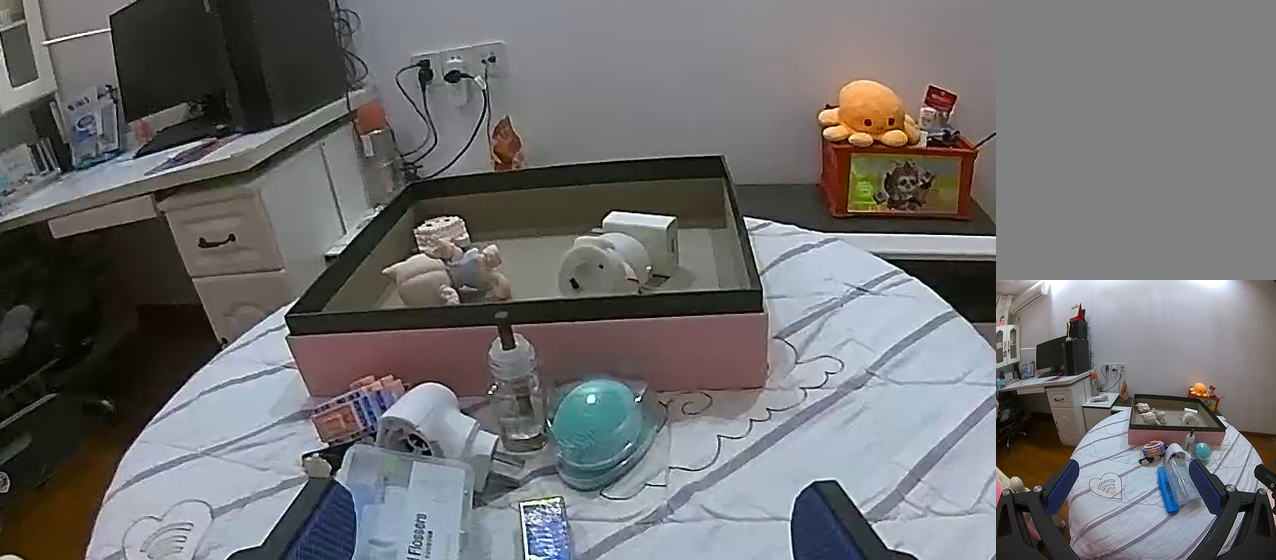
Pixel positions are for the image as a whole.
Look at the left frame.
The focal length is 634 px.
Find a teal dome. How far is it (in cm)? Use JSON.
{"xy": [603, 428], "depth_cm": 29.4}
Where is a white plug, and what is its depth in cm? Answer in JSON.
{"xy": [428, 424], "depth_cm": 27.7}
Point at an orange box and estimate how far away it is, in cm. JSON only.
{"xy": [894, 177], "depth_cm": 114.7}
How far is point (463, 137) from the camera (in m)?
1.530
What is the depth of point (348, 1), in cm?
139.4
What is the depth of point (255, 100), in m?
1.225
